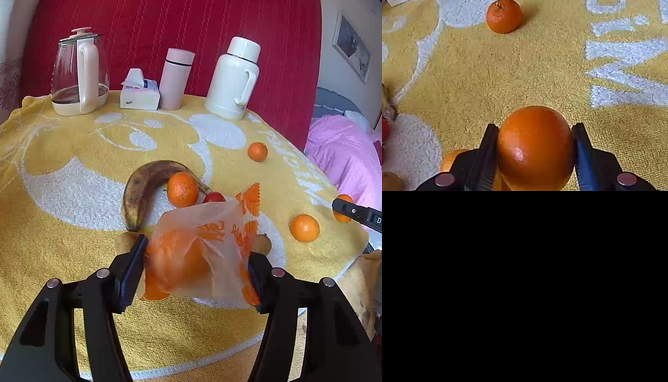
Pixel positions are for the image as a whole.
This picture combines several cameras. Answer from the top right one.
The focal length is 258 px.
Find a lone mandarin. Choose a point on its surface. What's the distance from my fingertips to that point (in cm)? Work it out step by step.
Where the fingertips would meet: at (537, 135), depth: about 12.9 cm
Lone mandarin: at (504, 16), depth: about 26.6 cm
Ahead = object depth - fingertip depth = 26.6 - 12.9 = 13.7 cm
Right of the fingertips: about -3.4 cm
Down from the fingertips: about -8.7 cm
Straight-line distance = sqrt(ahead^2 + right^2 + down^2) = sqrt(13.7^2 + (-3.4)^2 + (-8.7)^2) = 16.6 cm
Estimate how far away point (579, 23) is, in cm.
25.8
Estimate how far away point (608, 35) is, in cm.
23.4
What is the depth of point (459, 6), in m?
0.351
